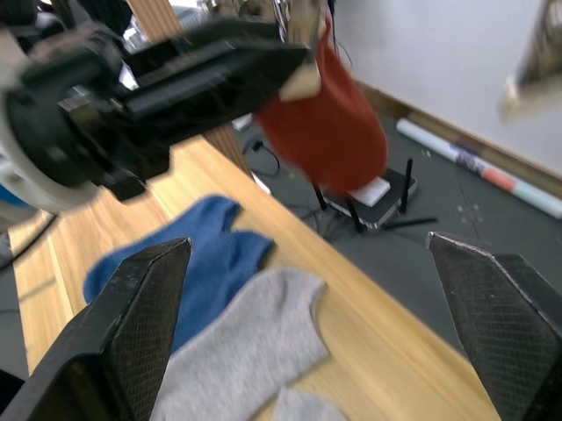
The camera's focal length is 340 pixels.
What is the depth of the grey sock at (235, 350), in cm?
29.2
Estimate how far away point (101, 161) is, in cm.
13.5
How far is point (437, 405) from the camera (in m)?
0.235
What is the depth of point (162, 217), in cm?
43.2
